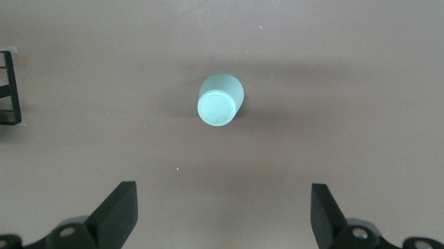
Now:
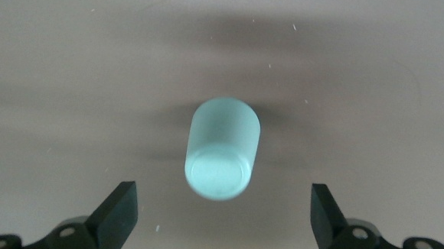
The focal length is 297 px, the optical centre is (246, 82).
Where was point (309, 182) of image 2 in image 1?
[278, 129]
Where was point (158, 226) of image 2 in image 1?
[177, 168]
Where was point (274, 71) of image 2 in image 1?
[250, 54]
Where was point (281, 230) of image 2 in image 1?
[262, 167]
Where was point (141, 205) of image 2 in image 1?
[167, 152]
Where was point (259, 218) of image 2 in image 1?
[247, 158]
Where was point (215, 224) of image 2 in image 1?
[217, 165]
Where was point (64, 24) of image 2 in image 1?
[123, 30]
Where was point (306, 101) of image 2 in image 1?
[271, 73]
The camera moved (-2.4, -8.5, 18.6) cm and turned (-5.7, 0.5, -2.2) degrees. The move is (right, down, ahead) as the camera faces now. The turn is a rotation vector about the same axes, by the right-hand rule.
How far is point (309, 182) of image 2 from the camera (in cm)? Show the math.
Match in image 1: (278, 129)
Lens distortion: small
With the camera's turn undone = (278, 129) rotated by (5.7, -0.5, 2.2) degrees = (274, 100)
Parallax in y = 100 - 182 = -82 px
Pixels from centre = 100 - 82 = 18 px
Depth = (focal length × move down - pixels from centre × move ahead) / parallax = (297 × (-8.5) - 18 × 18.6) / (-82) = (-2524.5 - 334.8) / (-82) = -2859.3 / (-82) = 34.9 cm
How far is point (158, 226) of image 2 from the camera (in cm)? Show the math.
Match in image 1: (177, 168)
Lens distortion: small
With the camera's turn undone = (177, 168) rotated by (5.7, -0.5, 2.2) degrees = (173, 134)
Parallax in y = 134 - 226 = -92 px
Pixels from centre = 134 - 82 = 52 px
Depth = (focal length × move down - pixels from centre × move ahead) / parallax = (297 × (-8.5) - 52 × 18.6) / (-92) = (-2524.5 - 967.2) / (-92) = -3491.7 / (-92) = 38.0 cm
